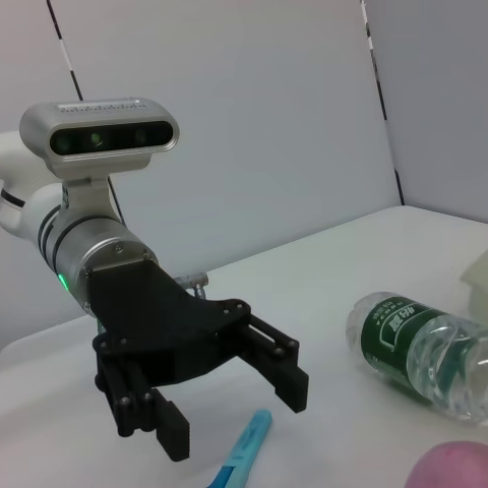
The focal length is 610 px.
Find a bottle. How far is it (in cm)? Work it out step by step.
Location: (441, 355)
Edge pixels: (434, 403), (474, 322)
Apparent span = sqrt((474 - 434)**2 + (403 - 322)**2) = 90 px
Real span ~ 5.9 cm
Depth = focal length * real span / apparent span = 610 * 5.9 / 90 = 40.0 cm
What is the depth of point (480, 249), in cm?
66.7
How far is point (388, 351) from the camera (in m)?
0.430
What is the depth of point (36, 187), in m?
0.487
